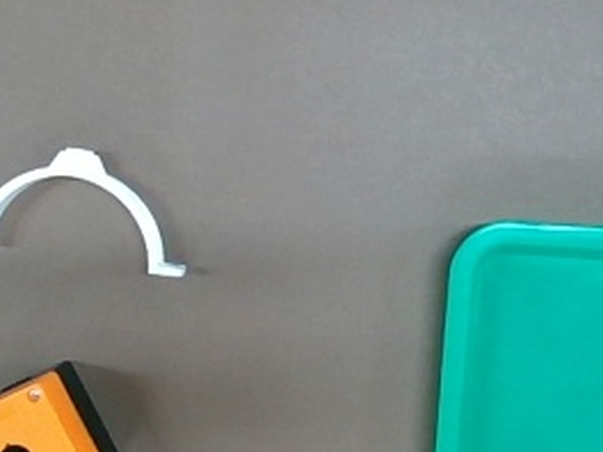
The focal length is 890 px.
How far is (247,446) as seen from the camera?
593mm

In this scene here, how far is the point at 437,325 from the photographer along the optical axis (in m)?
0.579

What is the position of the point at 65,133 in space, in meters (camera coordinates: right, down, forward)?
(-0.151, -0.059, 0.581)

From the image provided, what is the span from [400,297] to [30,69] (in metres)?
0.279

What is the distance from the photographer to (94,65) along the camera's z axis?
1.888 ft

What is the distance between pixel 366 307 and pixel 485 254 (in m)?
0.086

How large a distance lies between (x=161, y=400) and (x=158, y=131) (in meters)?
0.179

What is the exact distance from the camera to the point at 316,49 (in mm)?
567

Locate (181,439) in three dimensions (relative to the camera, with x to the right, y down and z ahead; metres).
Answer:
(-0.080, 0.144, 0.595)

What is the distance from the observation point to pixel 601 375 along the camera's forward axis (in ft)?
1.885

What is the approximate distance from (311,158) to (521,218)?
141 mm

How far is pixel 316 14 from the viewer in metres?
0.565

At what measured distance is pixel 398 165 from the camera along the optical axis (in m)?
0.571

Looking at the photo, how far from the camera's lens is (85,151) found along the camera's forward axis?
0.570m

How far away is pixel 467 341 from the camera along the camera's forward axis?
55.1 cm

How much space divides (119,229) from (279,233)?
0.104 metres

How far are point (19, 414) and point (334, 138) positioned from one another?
0.258 meters

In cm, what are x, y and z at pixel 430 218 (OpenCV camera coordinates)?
(8.4, -0.5, 57.3)
